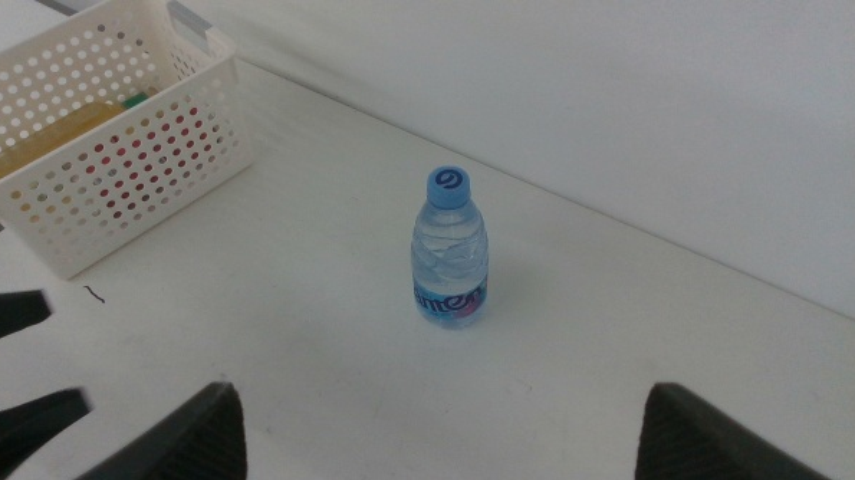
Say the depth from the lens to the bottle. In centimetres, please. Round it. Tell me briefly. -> The bottle appears at a camera distance of 50 cm.
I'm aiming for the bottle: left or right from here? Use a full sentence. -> To bring the tool in line with the bottle, nudge it right.
